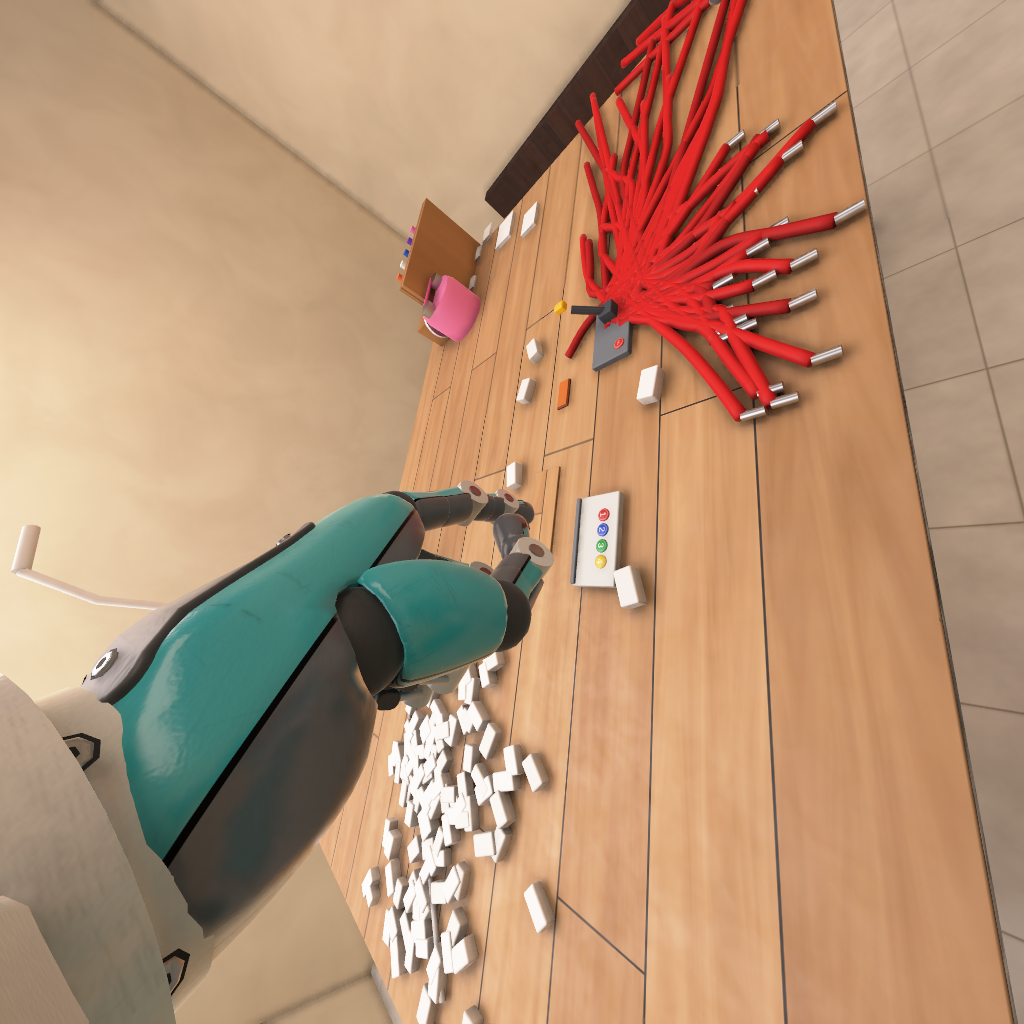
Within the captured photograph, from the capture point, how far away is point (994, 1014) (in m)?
0.23

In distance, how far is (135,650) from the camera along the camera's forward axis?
0.04m

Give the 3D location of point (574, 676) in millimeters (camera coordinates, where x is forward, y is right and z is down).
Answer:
(535, 89, 234)

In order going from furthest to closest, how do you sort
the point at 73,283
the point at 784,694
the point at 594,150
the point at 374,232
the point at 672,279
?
the point at 374,232, the point at 73,283, the point at 594,150, the point at 672,279, the point at 784,694

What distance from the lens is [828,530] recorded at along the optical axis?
0.36 m

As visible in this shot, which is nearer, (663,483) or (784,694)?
(784,694)

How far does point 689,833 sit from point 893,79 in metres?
2.05

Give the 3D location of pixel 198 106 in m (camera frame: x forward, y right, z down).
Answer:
(1.862, -1.552, -2.008)

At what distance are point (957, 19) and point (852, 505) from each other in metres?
1.80

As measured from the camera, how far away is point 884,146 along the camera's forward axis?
1.11m

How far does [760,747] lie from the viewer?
0.35 meters

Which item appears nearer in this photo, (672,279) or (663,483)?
(663,483)

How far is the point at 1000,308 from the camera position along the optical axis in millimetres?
832

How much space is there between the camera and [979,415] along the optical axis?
0.81m

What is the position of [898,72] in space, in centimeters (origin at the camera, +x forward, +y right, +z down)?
(113.3, 116.5, -132.4)

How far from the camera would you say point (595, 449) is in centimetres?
62.8

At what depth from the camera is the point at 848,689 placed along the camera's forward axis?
320 millimetres

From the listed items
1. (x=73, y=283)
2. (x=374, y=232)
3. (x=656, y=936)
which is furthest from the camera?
(x=374, y=232)

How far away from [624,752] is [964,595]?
0.85 metres

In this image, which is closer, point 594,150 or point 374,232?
point 594,150

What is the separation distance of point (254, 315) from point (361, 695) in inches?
97.12

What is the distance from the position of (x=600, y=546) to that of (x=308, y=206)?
2.73 meters

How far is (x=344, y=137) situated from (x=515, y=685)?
2850 mm
